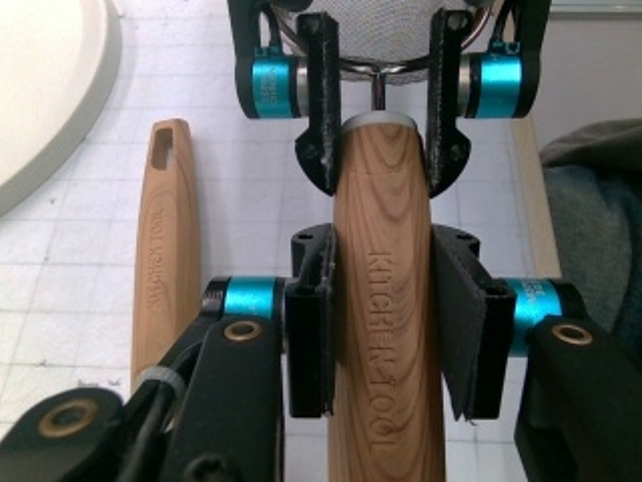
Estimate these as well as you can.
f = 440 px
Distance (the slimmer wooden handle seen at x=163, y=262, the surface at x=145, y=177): 4.1 cm
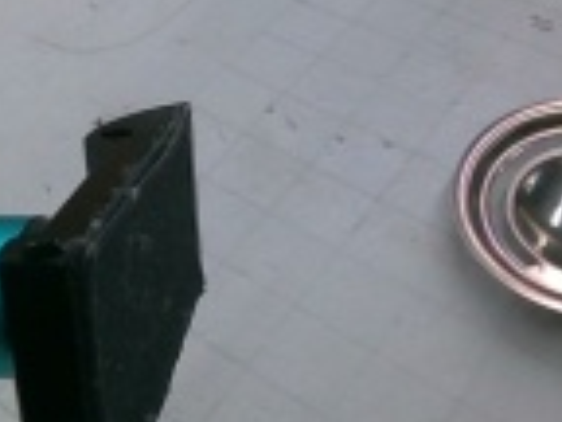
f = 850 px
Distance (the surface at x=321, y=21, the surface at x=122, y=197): 21.2 cm
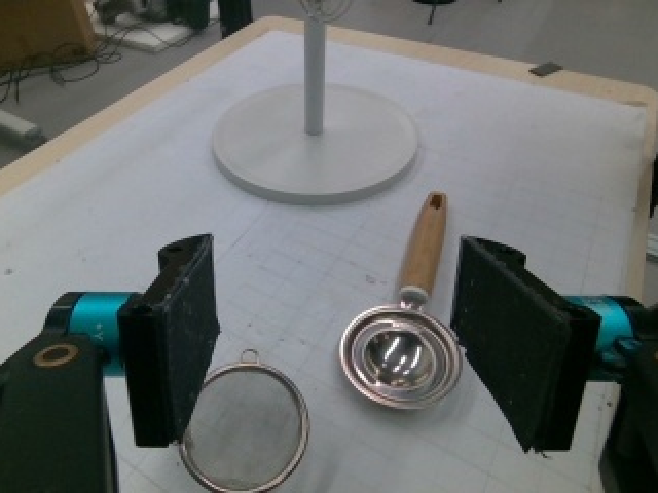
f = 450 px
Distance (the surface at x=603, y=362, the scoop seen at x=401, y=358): 21.0 cm
